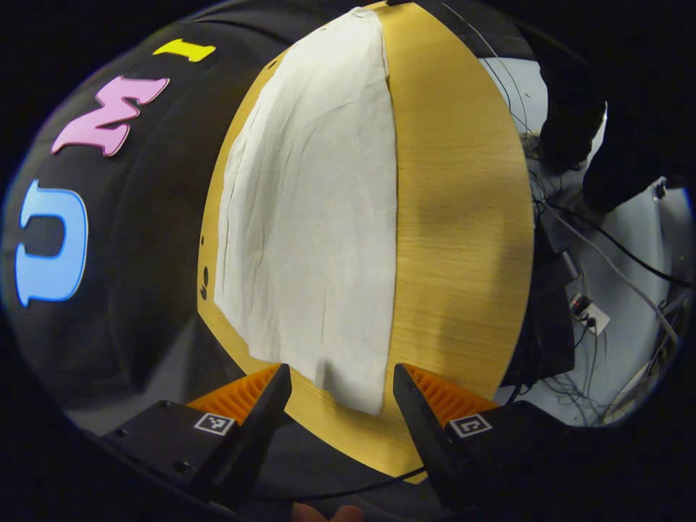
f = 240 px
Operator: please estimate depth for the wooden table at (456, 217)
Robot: 0.116 m
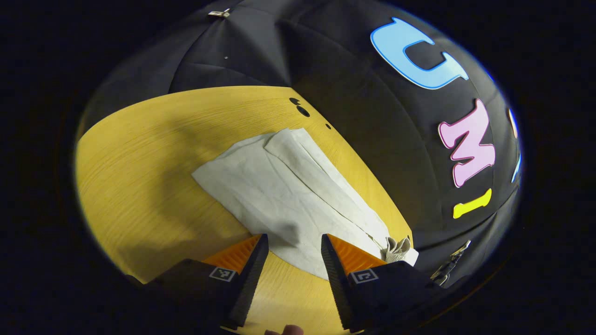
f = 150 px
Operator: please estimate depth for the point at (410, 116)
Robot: 0.338 m
